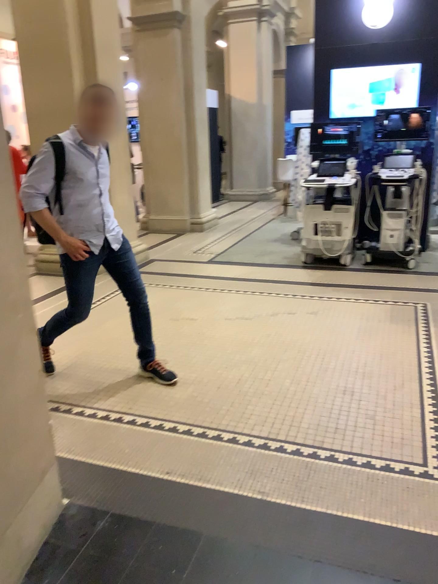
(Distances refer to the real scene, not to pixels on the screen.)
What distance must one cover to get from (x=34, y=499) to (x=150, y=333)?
6.77 ft

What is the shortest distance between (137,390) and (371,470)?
1.38 m

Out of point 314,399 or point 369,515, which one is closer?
point 369,515

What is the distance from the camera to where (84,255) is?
270 cm

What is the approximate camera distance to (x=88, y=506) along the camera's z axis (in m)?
1.97

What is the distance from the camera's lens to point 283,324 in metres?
3.90

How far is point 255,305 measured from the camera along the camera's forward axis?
4.34m

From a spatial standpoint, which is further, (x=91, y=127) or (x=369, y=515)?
(x=91, y=127)

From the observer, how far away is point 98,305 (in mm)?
4461

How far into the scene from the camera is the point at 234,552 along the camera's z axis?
1.75m

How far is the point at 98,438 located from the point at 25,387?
873 millimetres

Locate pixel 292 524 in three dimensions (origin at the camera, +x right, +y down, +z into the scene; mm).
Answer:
(278, 898, 1834)

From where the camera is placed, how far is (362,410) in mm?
2576

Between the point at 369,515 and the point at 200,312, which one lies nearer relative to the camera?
the point at 369,515

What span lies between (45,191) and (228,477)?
66.3 inches

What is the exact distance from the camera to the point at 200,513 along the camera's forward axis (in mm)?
1901

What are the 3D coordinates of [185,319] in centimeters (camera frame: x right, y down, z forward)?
(-28, 28, 404)

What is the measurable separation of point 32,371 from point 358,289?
11.6 feet

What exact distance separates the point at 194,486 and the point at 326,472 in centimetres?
57

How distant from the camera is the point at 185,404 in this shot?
2.71 metres

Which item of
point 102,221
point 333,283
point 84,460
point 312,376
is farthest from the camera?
point 333,283

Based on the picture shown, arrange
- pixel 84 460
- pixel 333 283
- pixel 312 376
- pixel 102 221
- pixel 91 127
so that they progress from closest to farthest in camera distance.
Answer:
pixel 84 460, pixel 91 127, pixel 102 221, pixel 312 376, pixel 333 283

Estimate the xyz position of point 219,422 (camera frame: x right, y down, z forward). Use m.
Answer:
(0.00, 0.71, 2.54)
